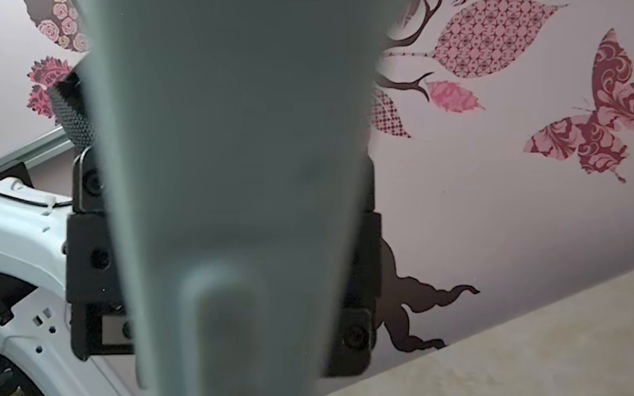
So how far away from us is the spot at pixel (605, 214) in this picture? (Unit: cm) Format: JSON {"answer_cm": 81.4}
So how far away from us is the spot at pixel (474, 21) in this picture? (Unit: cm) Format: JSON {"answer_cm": 72.8}
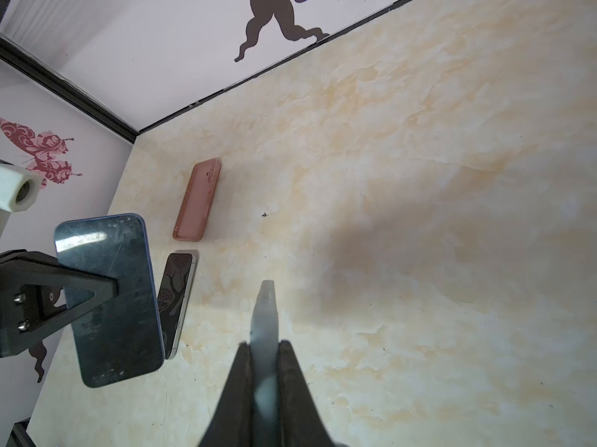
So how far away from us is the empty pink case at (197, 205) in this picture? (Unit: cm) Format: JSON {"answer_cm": 43.9}
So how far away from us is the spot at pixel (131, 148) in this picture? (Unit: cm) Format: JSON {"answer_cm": 74.7}
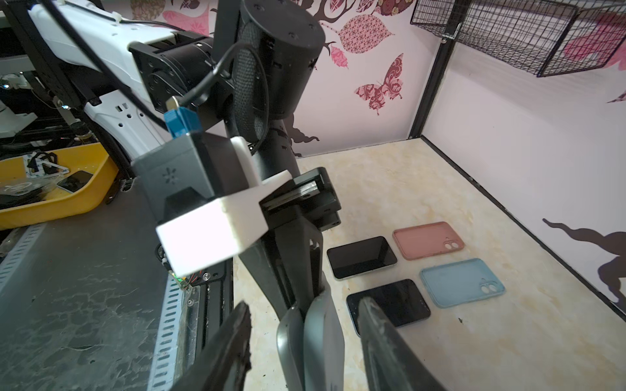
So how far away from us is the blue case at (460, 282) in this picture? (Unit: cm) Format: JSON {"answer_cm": 45.3}
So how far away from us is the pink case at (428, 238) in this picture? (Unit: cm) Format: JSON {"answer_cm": 52.4}
